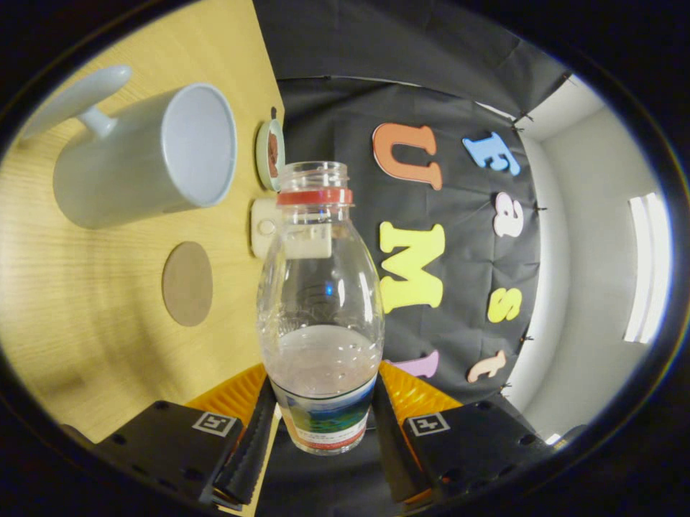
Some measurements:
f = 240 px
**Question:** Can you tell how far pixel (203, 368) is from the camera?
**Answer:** 0.23 meters

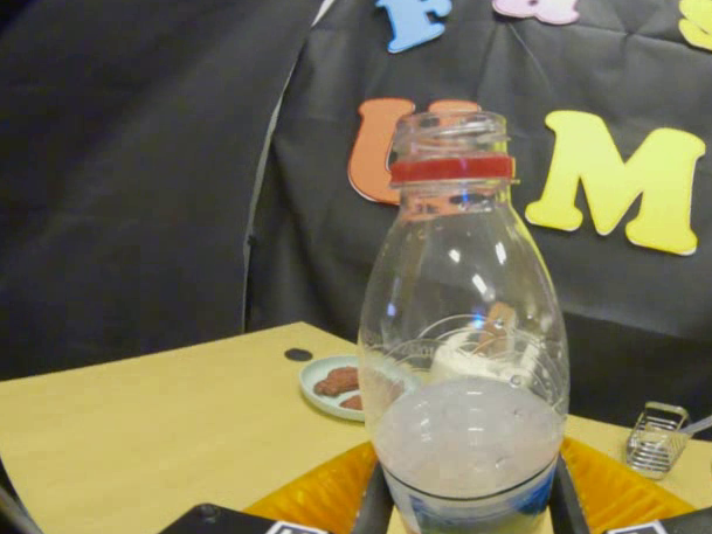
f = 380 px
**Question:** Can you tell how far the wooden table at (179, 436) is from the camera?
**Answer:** 0.43 meters

